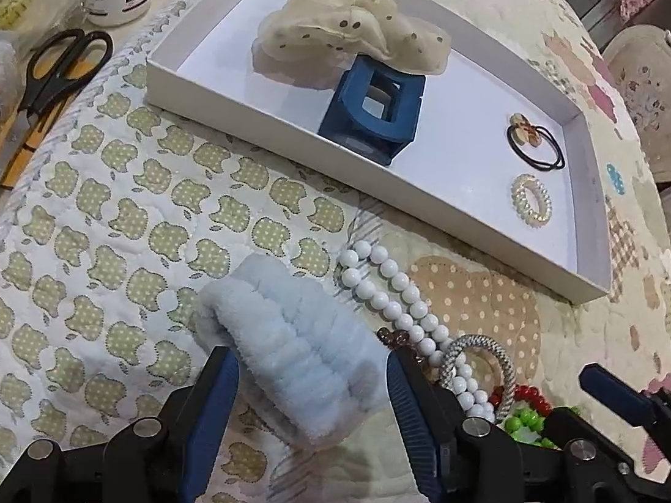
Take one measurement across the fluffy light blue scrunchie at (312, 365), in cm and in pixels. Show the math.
Physical span ≈ 7.8 cm
Edge pixels: (230, 274), (359, 423)
Apparent span = sqrt((359 - 230)^2 + (423 - 274)^2) = 197 px
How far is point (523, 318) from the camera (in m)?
0.223
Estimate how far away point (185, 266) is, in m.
0.169
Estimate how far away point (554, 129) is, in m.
0.312
